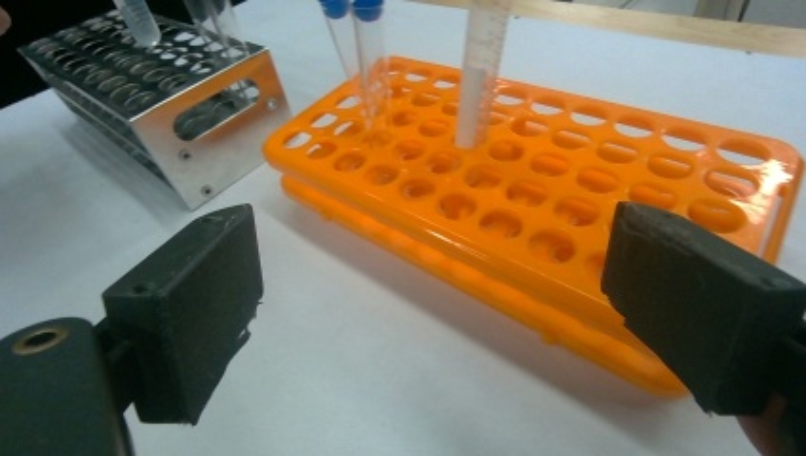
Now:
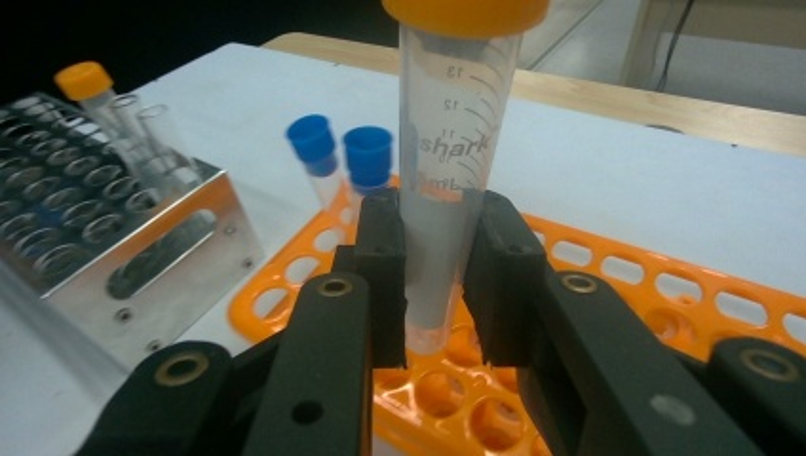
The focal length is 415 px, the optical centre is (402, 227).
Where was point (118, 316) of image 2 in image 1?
[181, 154]
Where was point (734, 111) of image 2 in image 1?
[767, 30]
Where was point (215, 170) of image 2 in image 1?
[260, 47]
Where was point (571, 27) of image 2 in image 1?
out of view
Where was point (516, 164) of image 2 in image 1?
[528, 70]
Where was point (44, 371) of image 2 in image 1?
[127, 207]
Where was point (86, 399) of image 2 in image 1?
[157, 225]
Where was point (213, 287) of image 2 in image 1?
[255, 152]
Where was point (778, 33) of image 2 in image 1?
out of view
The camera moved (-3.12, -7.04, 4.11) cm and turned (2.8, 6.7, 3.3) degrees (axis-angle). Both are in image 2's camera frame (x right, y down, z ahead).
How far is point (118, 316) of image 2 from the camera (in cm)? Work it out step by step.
In image 1: (181, 154)
Lens distortion: small
Without the rotation = (181, 154) rotated by (-2.8, -6.7, -3.3) degrees = (112, 185)
Parallax in y = 185 − 316 = -131 px
Pixels from centre = 185 − 227 = -42 px
Depth = (focal length × move down − pixels from centre × move ahead) ÷ parallax = (415 × (-7.04) − (-42) × 4.11) ÷ (-131) = (-2921.6 − (-172.62)) ÷ (-131) = -2748.98 ÷ (-131) = 21.0 cm
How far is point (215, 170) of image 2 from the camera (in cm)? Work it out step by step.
In image 1: (260, 47)
Lens distortion: small
Without the rotation = (260, 47) rotated by (-2.8, -6.7, -3.3) degrees = (197, 72)
Parallax in y = 72 − 170 = -98 px
Pixels from centre = 72 − 227 = -155 px
Depth = (focal length × move down − pixels from centre × move ahead) ÷ parallax = (415 × (-7.04) − (-155) × 4.11) ÷ (-98) = (-2921.6 − (-637.05)) ÷ (-98) = -2284.55 ÷ (-98) = 23.3 cm
